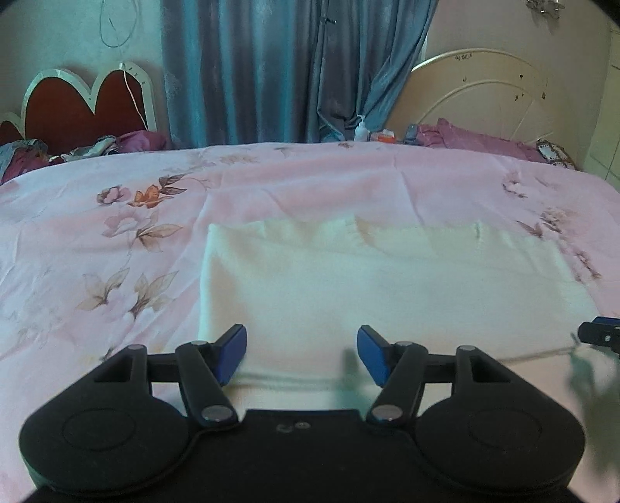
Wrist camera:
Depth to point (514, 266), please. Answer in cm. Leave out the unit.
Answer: 24.7
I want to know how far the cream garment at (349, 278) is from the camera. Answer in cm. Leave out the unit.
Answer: 23.4
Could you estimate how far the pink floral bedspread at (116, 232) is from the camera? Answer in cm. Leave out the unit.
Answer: 26.6
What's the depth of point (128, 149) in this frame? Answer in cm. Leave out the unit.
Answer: 118.6
